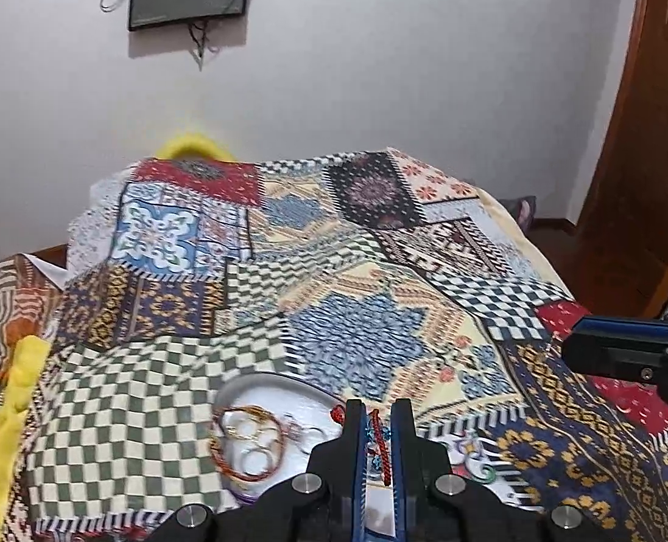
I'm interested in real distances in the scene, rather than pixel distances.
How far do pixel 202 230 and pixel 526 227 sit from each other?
1.45 meters

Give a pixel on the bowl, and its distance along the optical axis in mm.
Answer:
[270, 390], 272 mm

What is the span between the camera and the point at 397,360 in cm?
30.5

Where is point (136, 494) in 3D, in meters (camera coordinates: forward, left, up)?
(0.205, 0.148, -0.152)

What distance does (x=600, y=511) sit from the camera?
151 mm

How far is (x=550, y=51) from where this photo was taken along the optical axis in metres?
1.36

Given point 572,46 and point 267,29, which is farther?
point 572,46

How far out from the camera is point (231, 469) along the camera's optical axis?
20.7cm

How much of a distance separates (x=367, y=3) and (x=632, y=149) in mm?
1503

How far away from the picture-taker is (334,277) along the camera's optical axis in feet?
1.39

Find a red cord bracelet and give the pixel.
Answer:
(382, 448)

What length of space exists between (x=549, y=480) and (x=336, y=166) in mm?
719

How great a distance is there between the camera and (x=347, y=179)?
763mm

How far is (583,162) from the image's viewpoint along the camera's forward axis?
1790 mm

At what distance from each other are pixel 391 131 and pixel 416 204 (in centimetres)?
89.8

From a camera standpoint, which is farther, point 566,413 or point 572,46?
point 572,46

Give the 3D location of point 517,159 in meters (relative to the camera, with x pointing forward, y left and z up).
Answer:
(1.692, -0.914, 0.601)

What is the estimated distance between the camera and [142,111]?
112.9cm

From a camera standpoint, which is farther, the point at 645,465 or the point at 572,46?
the point at 572,46
